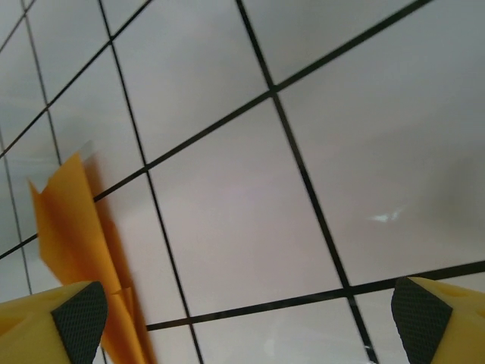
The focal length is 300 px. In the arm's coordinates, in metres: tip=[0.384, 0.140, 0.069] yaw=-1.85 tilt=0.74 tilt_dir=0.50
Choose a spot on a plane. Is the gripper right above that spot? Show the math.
Plane: pixel (76, 227)
Going straight down, the gripper lands at: (312, 261)
Error right in the picture ≈ -0.189 m
Error up in the picture ≈ 0.009 m
Picture right, in the arm's axes = (cos(yaw), sin(yaw)) = (cos(-1.85), sin(-1.85)) = (-0.276, -0.961)
Picture up, in the arm's axes = (-sin(yaw), cos(yaw)) = (0.961, -0.276)
Move = error right × picture right + error up × picture up = -0.189 × (-0.276, -0.961) + 0.009 × (0.961, -0.276) = (0.061, 0.179) m
Goal = tip + move = (0.384, 0.140) + (0.061, 0.179) = (0.445, 0.319) m
Distance to move = √(0.061² + 0.179²) = 0.189 m
Lined up (within 0.02 m)? 0.189 ≥ 0.02, so no
